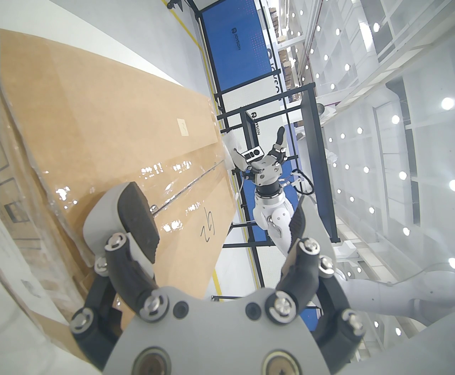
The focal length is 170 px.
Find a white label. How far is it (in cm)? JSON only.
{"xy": [182, 124], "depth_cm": 24.9}
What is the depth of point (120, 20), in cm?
118.2
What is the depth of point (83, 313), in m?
0.063
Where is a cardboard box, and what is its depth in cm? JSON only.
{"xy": [86, 123], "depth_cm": 11.5}
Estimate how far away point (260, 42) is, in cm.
256.4
